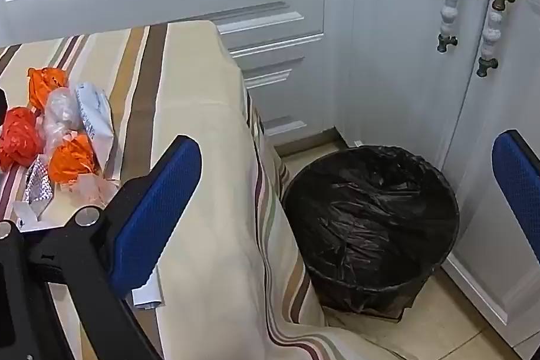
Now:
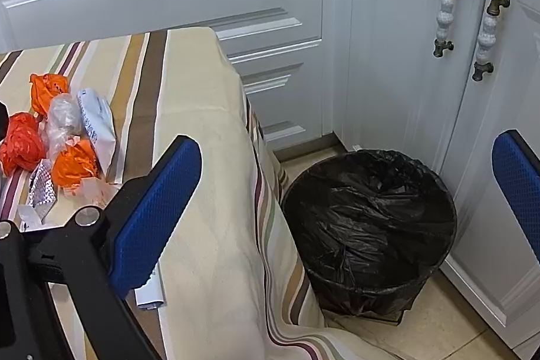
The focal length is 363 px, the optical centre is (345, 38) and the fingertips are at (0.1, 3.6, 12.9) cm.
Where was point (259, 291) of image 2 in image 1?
[259, 290]
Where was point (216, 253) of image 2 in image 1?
[215, 250]
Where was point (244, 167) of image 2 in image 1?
[245, 163]
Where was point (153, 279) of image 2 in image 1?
[152, 278]
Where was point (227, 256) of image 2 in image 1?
[226, 253]
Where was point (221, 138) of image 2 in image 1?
[220, 132]
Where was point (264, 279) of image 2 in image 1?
[265, 277]
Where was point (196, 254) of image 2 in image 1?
[194, 251]
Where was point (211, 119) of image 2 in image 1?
[211, 114]
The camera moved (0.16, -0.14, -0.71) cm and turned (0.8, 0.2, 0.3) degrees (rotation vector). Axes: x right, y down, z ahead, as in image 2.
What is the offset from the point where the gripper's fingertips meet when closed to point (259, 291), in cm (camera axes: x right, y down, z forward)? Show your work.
Same point in image 1: (259, 290)
Lens distortion: too large to triangulate
Depth ≈ 20.6 cm
Right of the camera ≈ -6.1 cm
Down from the camera ≈ 17.9 cm
Offset = (right, down, depth) - fingertips = (-6.1, 17.9, 20.6) - (0.1, 3.6, 12.9) = (-6.2, 14.3, 7.7) cm
Between the fingers? no
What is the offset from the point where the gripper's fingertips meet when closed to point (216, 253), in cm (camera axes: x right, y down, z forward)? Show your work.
Same point in image 1: (215, 250)
Lens distortion: too large to triangulate
Depth ≈ 21.4 cm
Right of the camera ≈ -9.2 cm
Down from the camera ≈ 15.3 cm
Offset = (right, down, depth) - fingertips = (-9.2, 15.3, 21.4) - (0.1, 3.6, 12.9) = (-9.3, 11.7, 8.5) cm
Between the fingers? no
